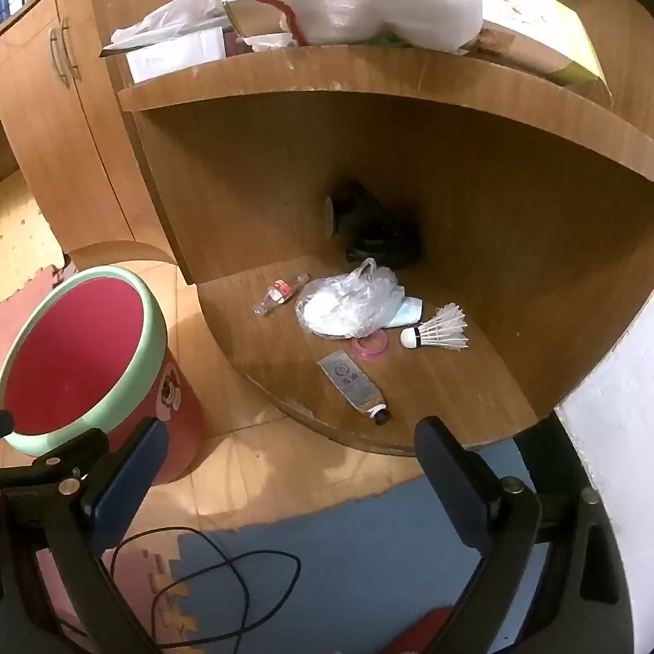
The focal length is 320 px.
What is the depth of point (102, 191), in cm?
59.2
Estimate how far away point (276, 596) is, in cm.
33.1
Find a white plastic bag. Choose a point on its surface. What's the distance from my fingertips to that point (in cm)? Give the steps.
Where the fingertips would meet: pixel (289, 422), depth ≈ 12.9 cm
White plastic bag: pixel (356, 303), depth ≈ 38.7 cm
Forward = object depth − fingertip depth = 38.7 − 12.9 = 25.8 cm
Right of the fingertips ≈ 8.4 cm
Down from the fingertips ≈ -7.4 cm
Distance = √(forward² + right² + down²) = √(25.8² + 8.4² + (-7.4)²) = 28.1 cm
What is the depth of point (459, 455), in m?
0.08
